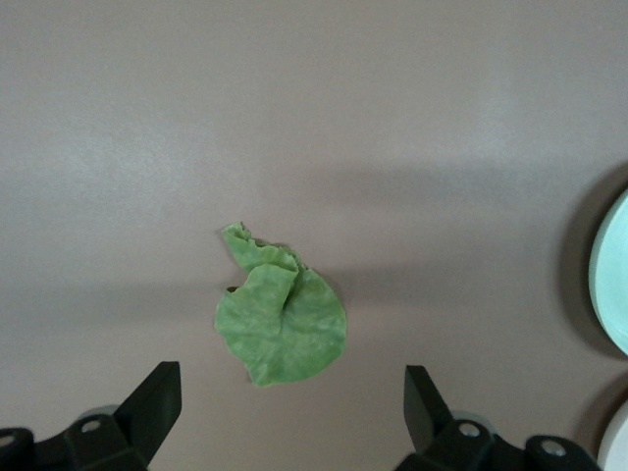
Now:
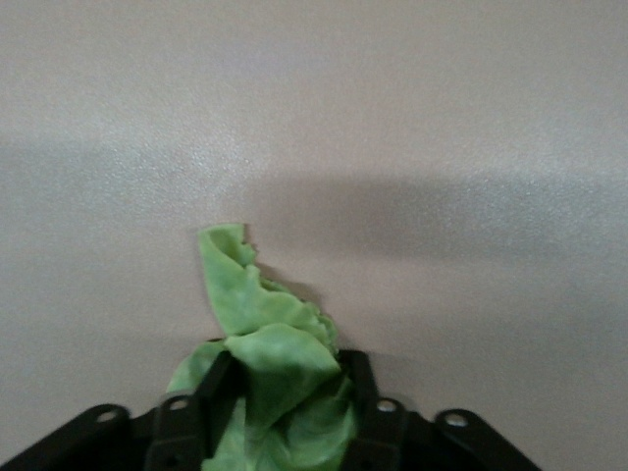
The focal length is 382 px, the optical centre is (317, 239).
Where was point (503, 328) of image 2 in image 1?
[380, 259]
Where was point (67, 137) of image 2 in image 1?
[164, 193]
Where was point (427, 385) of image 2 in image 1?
[348, 290]
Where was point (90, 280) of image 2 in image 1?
[181, 260]
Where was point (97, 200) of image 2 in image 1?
[181, 221]
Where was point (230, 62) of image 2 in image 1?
[238, 151]
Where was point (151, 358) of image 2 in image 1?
[215, 295]
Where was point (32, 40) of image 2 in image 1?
[145, 151]
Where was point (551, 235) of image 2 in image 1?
[396, 214]
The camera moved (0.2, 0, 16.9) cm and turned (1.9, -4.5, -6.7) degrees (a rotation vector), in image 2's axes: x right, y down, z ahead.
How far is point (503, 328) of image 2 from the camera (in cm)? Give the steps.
Same point in image 1: (380, 259)
Lens distortion: small
With the camera's turn undone = (380, 259) rotated by (-1.9, 4.5, 6.7) degrees = (408, 281)
Disparity in x = 408 − 503 = -95 px
Pixels from centre = 408 − 317 = 91 px
Depth = (focal length × move right − pixels from centre × move ahead) ÷ disparity = (382 × 0.2 − 91 × 16.9) ÷ (-95) = (76.4 − 1537.9) ÷ (-95) = -1461.5 ÷ (-95) = 15.4 cm
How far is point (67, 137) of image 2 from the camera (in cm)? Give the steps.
Same point in image 1: (164, 193)
Lens distortion: small
With the camera's turn undone = (164, 193) rotated by (-1.9, 4.5, 6.7) degrees = (204, 192)
Disparity in x = 204 − 67 = 137 px
Pixels from centre = 204 − 317 = -113 px
Depth = (focal length × move right − pixels from centre × move ahead) ÷ disparity = (382 × 0.2 − (-113) × 16.9) ÷ 137 = (76.4 − (-1909.7)) ÷ 137 = 1986.1 ÷ 137 = 14.5 cm
